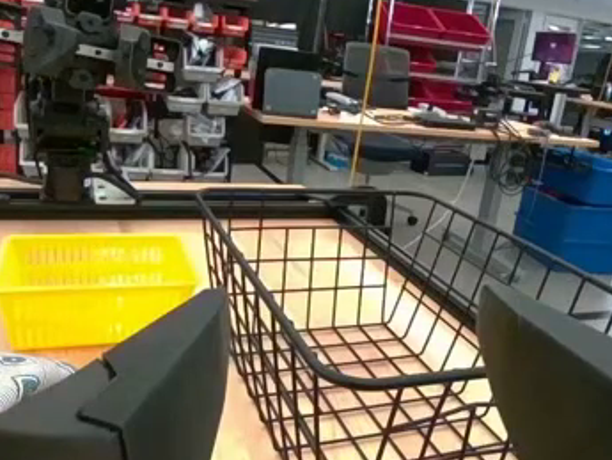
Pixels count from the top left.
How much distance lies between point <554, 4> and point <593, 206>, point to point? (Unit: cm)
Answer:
294.8 cm.
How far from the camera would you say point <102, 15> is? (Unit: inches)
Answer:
22.0 in.
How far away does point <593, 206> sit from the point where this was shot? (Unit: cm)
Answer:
287.7 cm.
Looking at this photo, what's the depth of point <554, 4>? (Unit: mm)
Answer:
5022 mm.
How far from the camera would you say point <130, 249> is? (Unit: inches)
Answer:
20.7 in.
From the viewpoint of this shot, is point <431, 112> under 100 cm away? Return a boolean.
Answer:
False
